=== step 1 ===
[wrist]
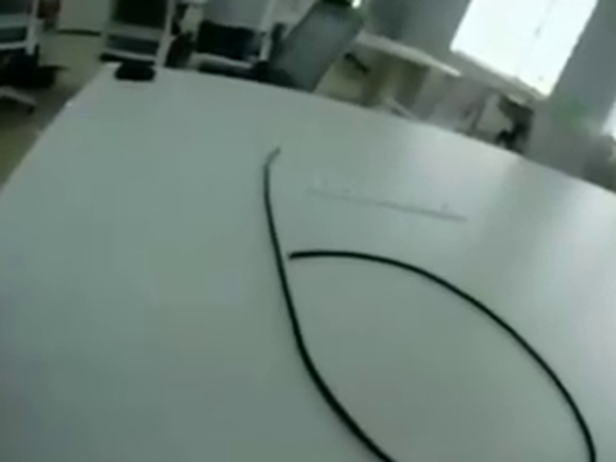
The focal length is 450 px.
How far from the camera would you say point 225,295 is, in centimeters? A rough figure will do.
43
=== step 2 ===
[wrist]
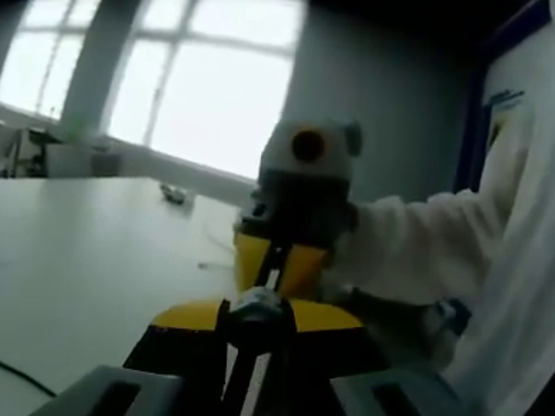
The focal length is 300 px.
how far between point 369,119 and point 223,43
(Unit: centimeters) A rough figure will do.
143
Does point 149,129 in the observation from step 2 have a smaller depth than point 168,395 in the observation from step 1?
No.
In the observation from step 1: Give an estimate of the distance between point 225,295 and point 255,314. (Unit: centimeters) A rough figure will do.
4
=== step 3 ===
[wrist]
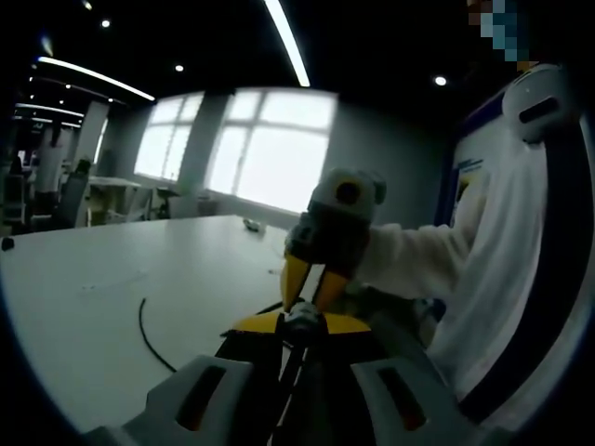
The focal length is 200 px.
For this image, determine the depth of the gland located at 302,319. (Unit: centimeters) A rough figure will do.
10
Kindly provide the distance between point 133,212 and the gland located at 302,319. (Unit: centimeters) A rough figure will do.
230
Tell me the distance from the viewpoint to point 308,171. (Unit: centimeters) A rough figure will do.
245
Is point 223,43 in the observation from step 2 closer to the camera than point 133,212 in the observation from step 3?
No.
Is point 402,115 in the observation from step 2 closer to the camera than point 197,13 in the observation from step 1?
Yes.
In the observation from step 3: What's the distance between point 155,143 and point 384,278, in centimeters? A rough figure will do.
424
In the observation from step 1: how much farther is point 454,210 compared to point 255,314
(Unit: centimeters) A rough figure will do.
37
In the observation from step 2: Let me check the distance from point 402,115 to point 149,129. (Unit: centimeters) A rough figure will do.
222
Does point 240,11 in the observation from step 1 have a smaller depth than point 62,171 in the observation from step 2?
No.
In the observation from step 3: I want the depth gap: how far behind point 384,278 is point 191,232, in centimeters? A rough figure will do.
82
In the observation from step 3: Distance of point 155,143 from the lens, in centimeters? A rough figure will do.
283
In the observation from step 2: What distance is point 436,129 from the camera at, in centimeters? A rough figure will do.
226
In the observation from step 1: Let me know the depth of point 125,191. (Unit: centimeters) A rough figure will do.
54
